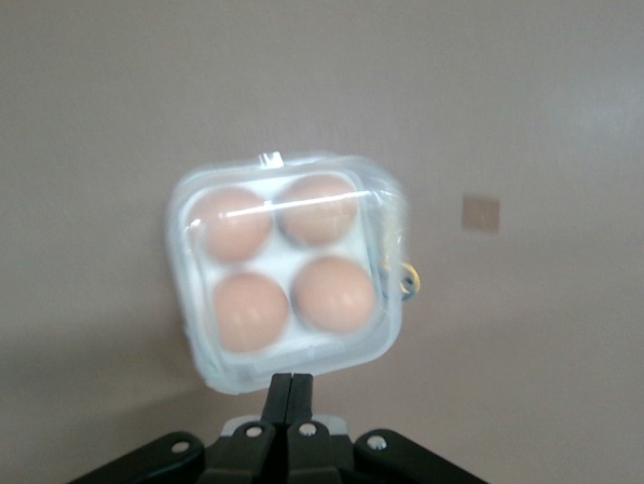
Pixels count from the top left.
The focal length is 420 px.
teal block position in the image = No teal block in this image
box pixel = <195, 345>
